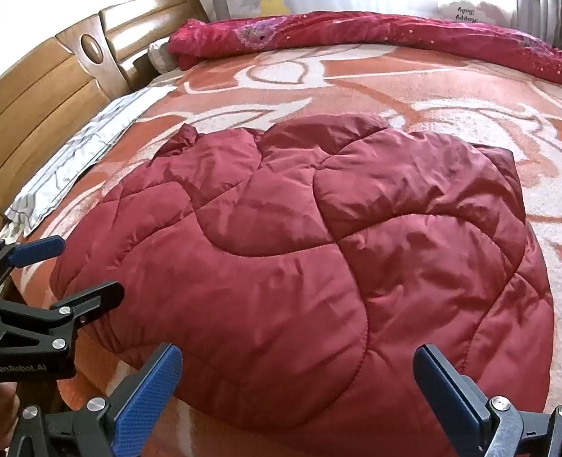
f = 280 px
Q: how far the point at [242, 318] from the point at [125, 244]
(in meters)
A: About 0.150 meters.
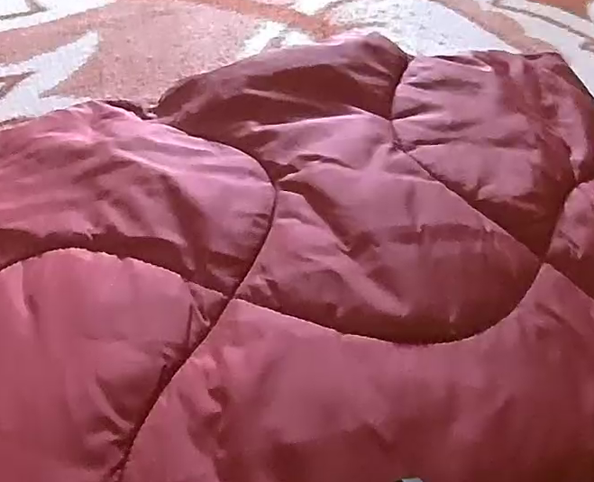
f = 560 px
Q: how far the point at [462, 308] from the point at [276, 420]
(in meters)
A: About 0.078 meters.
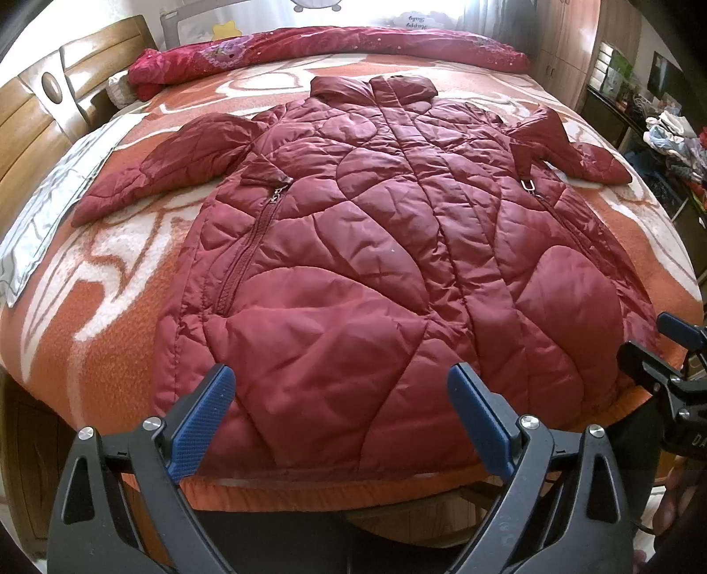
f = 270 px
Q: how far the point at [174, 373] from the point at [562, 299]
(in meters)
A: About 0.299 meters.
